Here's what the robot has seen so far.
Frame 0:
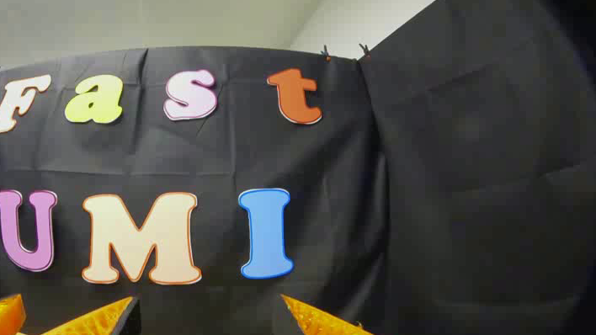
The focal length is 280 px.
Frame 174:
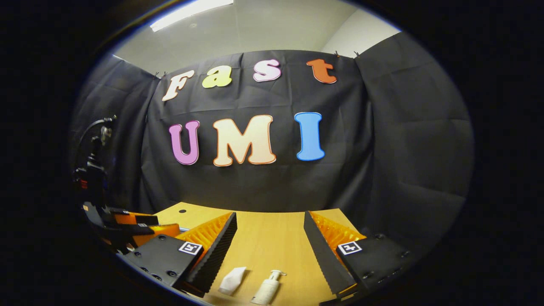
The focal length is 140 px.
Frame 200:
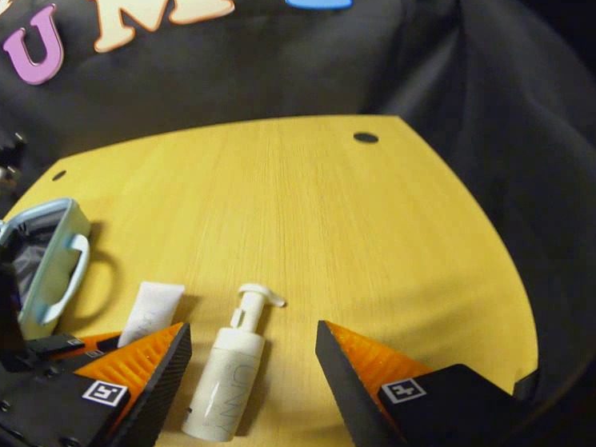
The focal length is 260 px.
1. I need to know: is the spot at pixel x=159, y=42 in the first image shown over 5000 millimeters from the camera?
No.
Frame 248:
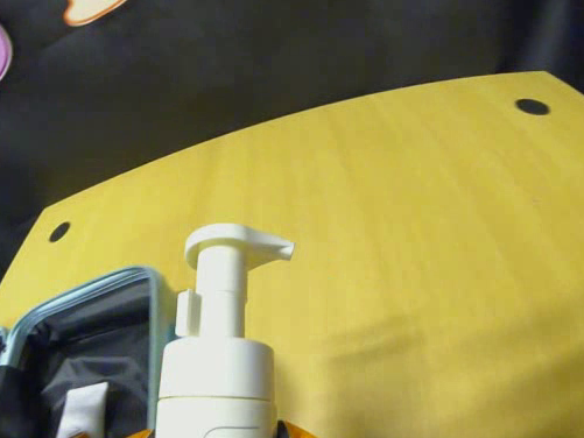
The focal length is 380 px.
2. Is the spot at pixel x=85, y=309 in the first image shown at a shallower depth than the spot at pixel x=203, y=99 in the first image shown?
Yes.
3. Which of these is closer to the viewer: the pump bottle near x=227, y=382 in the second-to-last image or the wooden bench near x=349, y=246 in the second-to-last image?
The pump bottle.
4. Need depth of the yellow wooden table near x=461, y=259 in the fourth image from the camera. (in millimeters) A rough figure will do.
357 millimeters.
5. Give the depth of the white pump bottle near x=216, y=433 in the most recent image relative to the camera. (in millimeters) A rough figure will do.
98 millimeters.
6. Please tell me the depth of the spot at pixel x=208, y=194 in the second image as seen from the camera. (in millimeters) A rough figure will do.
873 millimeters.
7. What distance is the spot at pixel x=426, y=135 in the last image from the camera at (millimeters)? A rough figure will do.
536 millimeters.
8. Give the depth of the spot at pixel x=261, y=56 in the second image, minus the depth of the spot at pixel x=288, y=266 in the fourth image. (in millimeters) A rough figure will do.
475 millimeters.
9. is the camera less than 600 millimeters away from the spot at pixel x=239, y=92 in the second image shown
No.
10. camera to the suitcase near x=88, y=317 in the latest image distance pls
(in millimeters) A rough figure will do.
372 millimeters.
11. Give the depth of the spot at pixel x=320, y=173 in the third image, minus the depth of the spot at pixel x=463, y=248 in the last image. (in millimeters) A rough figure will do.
96 millimeters.
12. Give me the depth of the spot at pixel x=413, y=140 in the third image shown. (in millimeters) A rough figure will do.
553 millimeters.
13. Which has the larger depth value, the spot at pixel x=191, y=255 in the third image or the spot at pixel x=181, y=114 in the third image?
The spot at pixel x=181, y=114 in the third image.
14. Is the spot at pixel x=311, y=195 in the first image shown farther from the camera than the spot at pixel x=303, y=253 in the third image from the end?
Yes.
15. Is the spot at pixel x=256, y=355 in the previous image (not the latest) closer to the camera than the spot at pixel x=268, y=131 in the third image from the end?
Yes.
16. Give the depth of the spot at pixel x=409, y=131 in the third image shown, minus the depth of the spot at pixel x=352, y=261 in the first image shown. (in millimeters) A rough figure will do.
-319 millimeters.
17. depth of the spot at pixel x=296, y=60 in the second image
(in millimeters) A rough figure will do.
853 millimeters.
